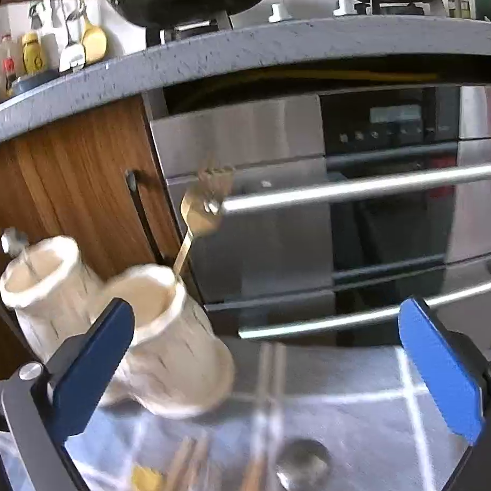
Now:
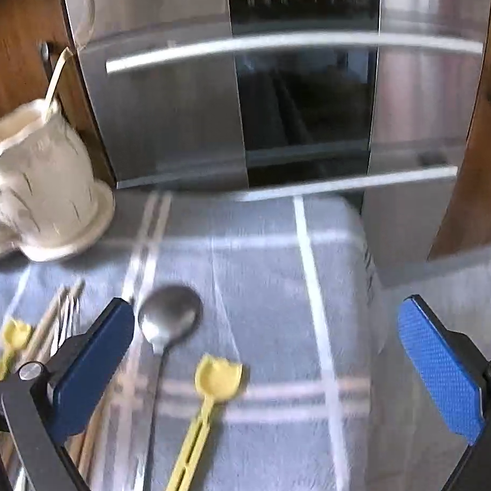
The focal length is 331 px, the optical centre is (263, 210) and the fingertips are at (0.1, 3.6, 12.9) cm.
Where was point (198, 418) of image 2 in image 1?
out of view
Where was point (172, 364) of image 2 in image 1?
out of view
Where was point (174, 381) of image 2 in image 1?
out of view
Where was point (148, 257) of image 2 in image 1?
[272, 413]
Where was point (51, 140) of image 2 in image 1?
[186, 325]
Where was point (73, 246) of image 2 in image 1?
[201, 406]
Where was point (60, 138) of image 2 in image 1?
[192, 320]
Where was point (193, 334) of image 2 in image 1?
[324, 482]
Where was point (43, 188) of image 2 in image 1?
[177, 367]
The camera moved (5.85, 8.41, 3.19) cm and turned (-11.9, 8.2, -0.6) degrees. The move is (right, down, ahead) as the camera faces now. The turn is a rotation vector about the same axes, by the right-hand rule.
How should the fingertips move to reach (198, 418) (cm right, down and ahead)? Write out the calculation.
Match in image 1: out of view, so can't triangulate
Estimated depth ≈ 14.7 cm
Right of the camera ≈ -3.4 cm
Down from the camera ≈ 11.0 cm
Offset = (right, down, depth) - fingertips = (-3.4, 11.0, 14.7) - (0.1, 3.6, 12.9) = (-3.5, 7.4, 1.8) cm
Would closing now pinch that exact spot? no
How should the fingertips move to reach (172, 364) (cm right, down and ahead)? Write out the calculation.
Match in image 1: out of view, so can't triangulate
Estimated depth ≈ 17.7 cm
Right of the camera ≈ -5.4 cm
Down from the camera ≈ 9.2 cm
Offset = (right, down, depth) - fingertips = (-5.4, 9.2, 17.7) - (0.1, 3.6, 12.9) = (-5.5, 5.6, 4.8) cm
Would closing now pinch that exact spot? no
